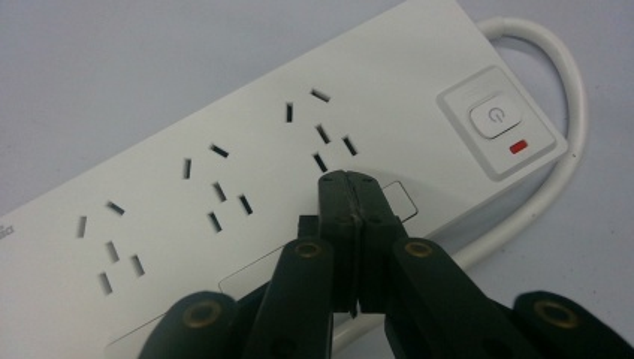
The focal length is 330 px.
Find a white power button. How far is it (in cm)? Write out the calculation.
Position in the image: (495, 115)
Endpoints: (476, 127), (514, 105)
Span in pixels = sqrt((514 - 476)^2 + (127 - 105)^2) = 44 px
Real span ≈ 1.7 cm
Depth = focal length * real span / span in pixels = 330 * 1.7 / 44 = 12.8 cm
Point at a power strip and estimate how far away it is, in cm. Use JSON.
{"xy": [401, 105], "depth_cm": 12.4}
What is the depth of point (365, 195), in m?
0.09
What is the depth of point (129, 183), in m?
0.12
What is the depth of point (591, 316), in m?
0.06
